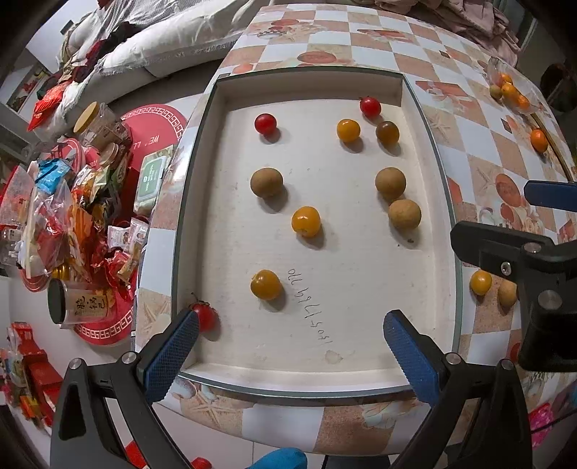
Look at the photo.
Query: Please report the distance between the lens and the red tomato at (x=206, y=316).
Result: Roughly 155 millimeters from the viewpoint.
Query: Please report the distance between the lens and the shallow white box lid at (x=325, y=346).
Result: Roughly 155 millimeters from the viewpoint.
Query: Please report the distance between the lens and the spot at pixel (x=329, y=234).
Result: Roughly 170 millimeters from the viewpoint.
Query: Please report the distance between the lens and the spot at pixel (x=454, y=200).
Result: Roughly 167 millimeters from the viewpoint.
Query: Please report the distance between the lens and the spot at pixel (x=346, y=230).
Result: Roughly 170 millimeters from the viewpoint.
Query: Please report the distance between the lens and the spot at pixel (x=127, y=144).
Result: Roughly 467 millimeters from the viewpoint.
